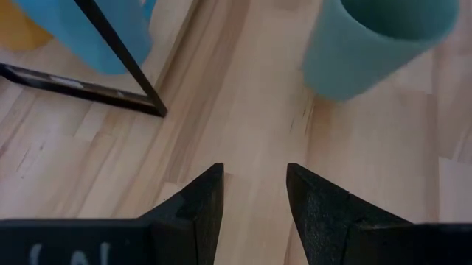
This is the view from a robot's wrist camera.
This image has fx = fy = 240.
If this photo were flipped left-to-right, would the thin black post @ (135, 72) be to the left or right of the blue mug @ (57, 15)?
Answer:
left
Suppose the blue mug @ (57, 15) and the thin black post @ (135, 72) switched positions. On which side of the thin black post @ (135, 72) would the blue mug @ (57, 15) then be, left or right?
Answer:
right
